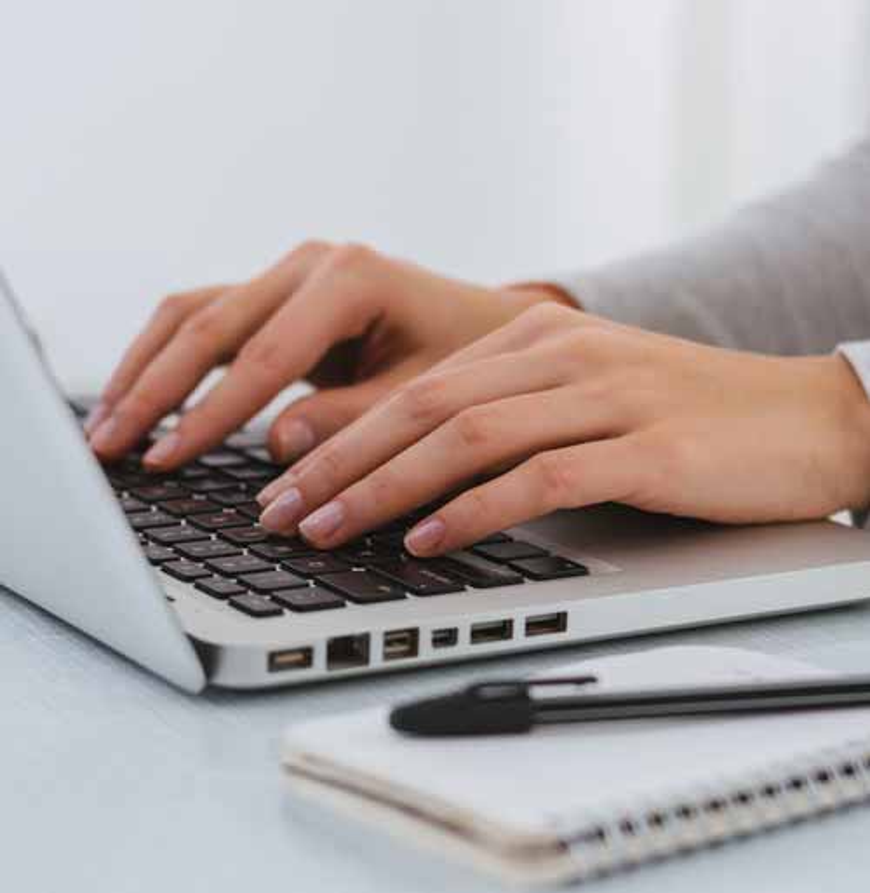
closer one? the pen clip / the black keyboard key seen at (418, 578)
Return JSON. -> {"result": "pen clip"}
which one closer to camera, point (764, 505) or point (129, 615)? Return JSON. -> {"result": "point (129, 615)"}
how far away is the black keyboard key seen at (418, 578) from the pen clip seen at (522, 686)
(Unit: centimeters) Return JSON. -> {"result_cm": 11.7}
